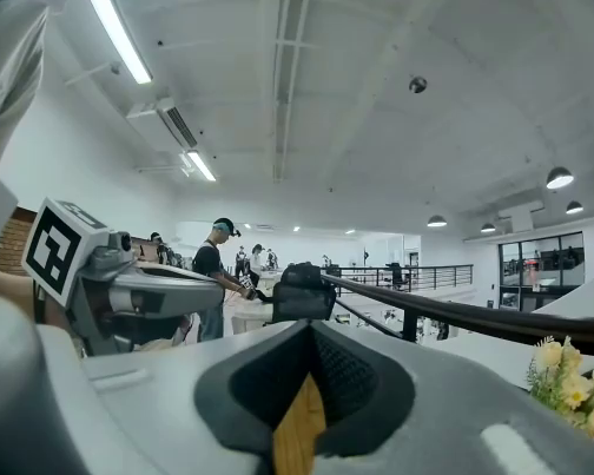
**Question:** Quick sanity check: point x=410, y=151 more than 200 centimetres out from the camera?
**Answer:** Yes.

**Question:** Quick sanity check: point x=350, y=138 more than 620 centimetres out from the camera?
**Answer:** No.

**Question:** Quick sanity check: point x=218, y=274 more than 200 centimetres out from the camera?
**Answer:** No.

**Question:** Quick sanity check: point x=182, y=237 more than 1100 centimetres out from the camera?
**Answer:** No.

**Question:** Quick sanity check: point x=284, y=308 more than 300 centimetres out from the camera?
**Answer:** No.

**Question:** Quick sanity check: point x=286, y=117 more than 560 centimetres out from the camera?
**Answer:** No.

